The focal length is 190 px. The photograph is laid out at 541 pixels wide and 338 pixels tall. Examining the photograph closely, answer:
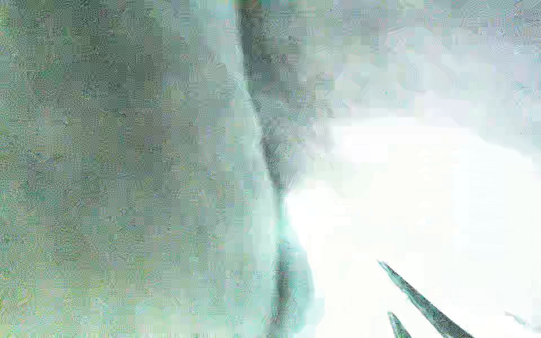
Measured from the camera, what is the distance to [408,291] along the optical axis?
0.070 metres

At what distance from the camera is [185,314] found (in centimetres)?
4.2

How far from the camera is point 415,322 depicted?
66mm

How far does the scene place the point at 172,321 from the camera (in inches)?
1.54

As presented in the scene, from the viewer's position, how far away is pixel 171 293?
40 millimetres

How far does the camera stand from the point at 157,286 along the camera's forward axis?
0.124ft

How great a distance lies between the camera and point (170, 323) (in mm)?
38

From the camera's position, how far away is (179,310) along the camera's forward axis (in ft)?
0.134
